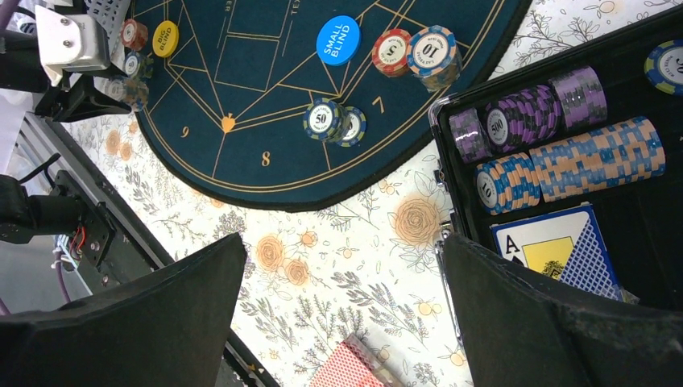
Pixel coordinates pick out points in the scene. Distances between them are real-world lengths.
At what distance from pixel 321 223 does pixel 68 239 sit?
0.513 meters

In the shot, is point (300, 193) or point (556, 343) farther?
point (300, 193)

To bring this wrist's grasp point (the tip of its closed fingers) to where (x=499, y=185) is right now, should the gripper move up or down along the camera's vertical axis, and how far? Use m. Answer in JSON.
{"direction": "up", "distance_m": 0.026}

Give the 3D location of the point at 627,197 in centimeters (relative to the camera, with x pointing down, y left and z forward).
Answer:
(0.0, -18.7, 22.8)

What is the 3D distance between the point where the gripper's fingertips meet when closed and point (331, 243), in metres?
0.208

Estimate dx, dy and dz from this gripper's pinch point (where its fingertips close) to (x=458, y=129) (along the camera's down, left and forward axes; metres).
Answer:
(-0.068, -0.085, 0.107)

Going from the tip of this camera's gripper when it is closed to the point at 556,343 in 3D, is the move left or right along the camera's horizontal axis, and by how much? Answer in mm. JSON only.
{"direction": "right", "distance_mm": 43}

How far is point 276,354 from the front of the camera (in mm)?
381

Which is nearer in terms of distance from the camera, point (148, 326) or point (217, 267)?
point (148, 326)

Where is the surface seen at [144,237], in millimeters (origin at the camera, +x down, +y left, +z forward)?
(58, 292, 505)

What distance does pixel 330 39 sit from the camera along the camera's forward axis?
357mm

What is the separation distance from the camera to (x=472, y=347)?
0.377 ft

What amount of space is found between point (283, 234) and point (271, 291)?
0.218ft

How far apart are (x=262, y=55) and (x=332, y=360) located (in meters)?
0.340

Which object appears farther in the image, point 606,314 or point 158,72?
point 158,72

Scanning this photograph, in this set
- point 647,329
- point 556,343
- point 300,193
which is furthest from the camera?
point 300,193

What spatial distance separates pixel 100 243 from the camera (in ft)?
1.771

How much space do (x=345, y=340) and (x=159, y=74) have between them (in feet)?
1.456

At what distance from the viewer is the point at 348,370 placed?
31.6cm

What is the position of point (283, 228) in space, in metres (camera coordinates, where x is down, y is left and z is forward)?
(0.034, 0.067, 0.384)

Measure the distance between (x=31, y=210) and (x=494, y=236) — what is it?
0.621 metres

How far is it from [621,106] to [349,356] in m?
0.288

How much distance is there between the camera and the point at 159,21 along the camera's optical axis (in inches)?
19.77

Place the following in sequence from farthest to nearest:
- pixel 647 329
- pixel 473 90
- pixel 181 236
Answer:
pixel 181 236
pixel 473 90
pixel 647 329

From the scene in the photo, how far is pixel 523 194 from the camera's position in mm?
238

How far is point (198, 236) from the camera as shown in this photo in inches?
17.64

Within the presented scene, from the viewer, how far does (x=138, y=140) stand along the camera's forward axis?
0.519 meters
